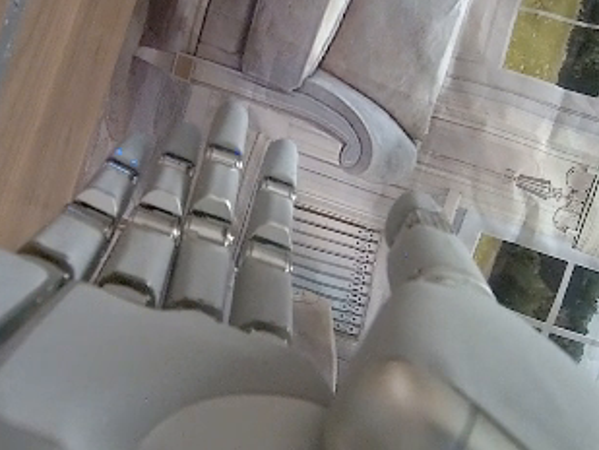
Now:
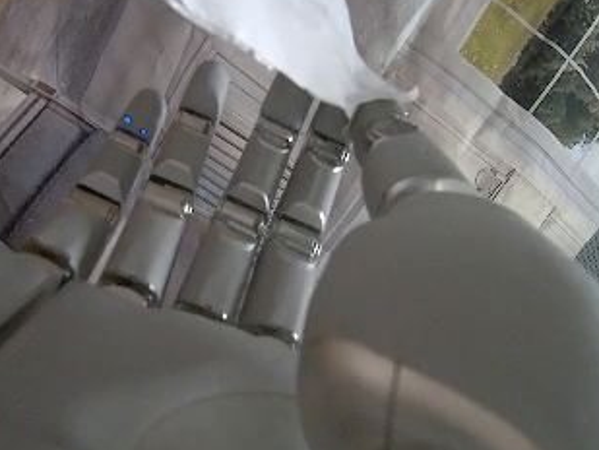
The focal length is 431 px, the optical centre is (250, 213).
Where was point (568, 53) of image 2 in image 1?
out of view
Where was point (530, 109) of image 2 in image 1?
out of view
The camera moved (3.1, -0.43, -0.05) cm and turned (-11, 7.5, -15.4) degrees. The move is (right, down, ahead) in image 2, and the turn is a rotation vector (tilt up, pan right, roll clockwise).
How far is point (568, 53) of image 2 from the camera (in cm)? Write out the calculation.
Match in image 1: out of view, so can't triangulate
Estimated depth ≈ 55.4 cm
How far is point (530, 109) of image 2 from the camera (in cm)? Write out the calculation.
Match in image 1: out of view, so can't triangulate
Estimated depth ≈ 57.1 cm
